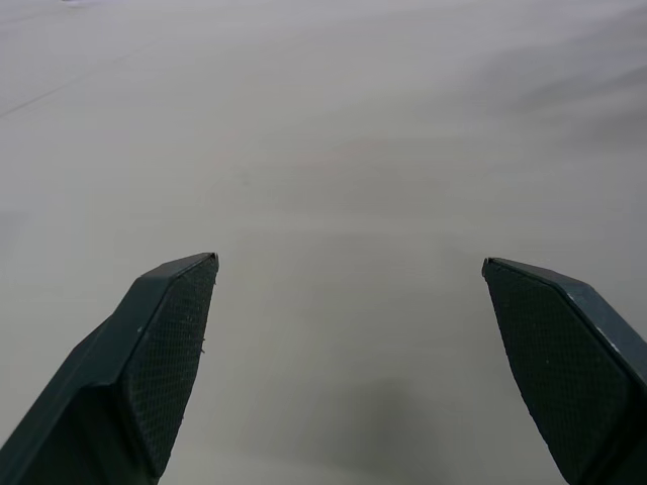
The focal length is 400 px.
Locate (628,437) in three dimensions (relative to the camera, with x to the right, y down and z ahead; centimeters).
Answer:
(4.4, 2.8, 5.7)

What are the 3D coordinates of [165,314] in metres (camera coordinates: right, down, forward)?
(-0.027, 0.012, 0.068)

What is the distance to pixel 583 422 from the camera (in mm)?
64

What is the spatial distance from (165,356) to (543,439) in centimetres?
7.0

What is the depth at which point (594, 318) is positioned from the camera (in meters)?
0.065

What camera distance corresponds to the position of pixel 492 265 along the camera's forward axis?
9.6 cm

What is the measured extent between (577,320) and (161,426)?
0.072 metres

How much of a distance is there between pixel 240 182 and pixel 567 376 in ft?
0.561

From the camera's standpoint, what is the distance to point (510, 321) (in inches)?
3.45

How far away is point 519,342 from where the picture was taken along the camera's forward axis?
0.083m

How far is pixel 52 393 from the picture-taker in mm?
55

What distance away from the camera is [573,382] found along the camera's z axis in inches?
2.63

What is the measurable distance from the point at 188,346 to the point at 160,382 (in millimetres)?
14

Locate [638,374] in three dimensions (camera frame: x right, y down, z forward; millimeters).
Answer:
(45, 19, 56)

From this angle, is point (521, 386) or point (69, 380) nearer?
point (69, 380)

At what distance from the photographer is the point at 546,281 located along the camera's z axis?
76 mm

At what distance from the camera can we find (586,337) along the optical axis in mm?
64

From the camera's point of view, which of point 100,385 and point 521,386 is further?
point 521,386
